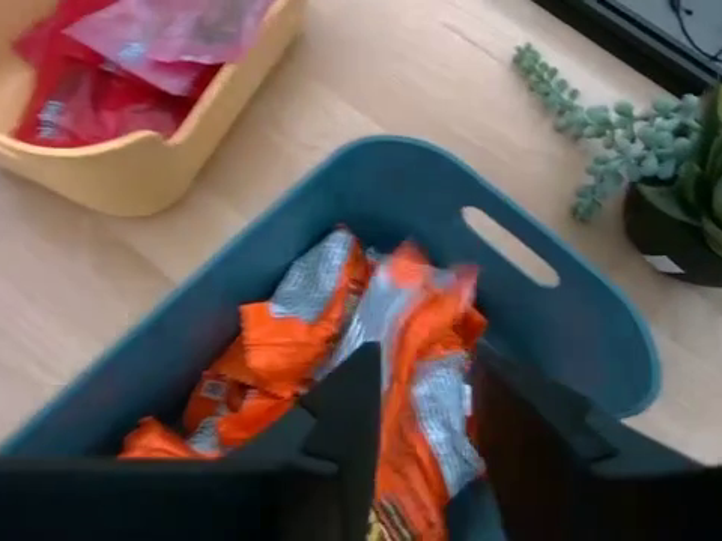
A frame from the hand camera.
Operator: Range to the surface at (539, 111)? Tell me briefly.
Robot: 30.2 cm or so.
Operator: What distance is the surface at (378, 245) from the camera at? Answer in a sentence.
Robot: It's about 23.2 cm away.
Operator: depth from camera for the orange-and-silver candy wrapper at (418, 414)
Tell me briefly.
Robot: Around 18.6 cm.
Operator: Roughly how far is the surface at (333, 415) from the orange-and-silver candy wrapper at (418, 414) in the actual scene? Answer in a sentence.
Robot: It comes to 12.4 cm.
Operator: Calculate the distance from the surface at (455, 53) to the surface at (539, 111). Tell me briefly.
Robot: 6.6 cm or so.
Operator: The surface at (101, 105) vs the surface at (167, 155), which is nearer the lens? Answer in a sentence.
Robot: It looks like the surface at (167, 155) is nearer.
